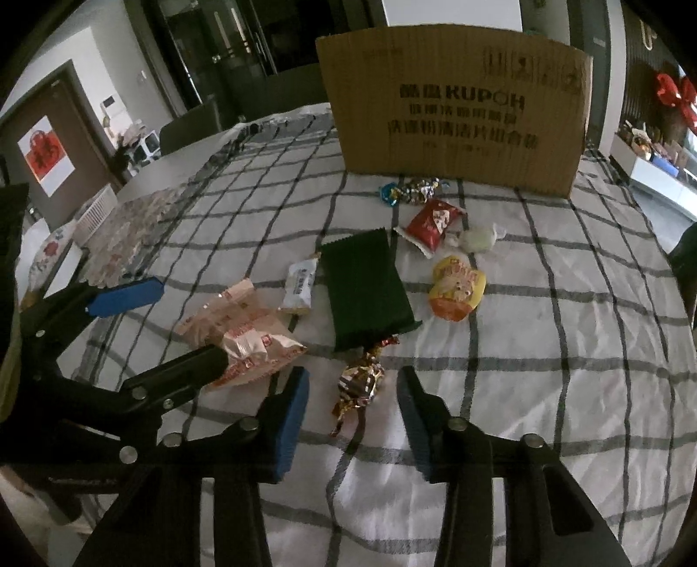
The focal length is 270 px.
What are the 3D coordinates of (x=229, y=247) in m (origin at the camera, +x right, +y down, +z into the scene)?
(-0.121, -0.052, 0.239)

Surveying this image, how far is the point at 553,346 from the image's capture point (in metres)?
0.127

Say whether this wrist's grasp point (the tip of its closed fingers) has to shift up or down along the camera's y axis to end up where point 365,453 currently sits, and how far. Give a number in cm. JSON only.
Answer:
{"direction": "down", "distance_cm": 4.0}

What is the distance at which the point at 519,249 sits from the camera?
0.170m

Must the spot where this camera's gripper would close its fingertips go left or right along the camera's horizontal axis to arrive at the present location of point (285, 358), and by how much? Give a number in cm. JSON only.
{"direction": "left", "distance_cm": 4.0}

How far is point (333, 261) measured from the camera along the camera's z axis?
18.9cm

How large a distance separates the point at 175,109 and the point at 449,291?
2.138m

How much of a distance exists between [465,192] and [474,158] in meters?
0.033

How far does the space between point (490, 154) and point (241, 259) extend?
238 millimetres

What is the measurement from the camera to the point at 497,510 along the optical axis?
87 mm

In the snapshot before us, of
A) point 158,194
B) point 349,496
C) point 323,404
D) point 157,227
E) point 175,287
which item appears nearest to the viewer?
point 349,496

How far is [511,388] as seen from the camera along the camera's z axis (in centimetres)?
12.2

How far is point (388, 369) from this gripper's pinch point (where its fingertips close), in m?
0.024

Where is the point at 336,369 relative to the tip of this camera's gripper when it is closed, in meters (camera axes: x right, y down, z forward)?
(-0.011, 0.003, 0.021)

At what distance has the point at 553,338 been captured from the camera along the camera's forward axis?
5.09 inches

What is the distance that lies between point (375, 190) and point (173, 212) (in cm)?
31.9

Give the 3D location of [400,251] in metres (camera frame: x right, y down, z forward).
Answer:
(0.034, -0.035, 0.190)

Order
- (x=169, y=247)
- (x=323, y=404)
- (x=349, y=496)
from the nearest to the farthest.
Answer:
(x=349, y=496) → (x=323, y=404) → (x=169, y=247)

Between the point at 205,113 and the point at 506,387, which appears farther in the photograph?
the point at 205,113

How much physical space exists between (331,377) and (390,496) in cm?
7.4

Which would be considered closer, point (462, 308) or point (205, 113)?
point (462, 308)

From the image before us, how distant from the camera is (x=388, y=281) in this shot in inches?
6.58

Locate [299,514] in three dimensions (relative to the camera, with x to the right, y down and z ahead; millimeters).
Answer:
(-28, 111, 106)

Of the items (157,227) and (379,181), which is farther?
(157,227)

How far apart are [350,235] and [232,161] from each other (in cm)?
33.4

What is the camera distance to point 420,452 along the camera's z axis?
7.7 cm

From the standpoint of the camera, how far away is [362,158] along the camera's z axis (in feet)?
0.777
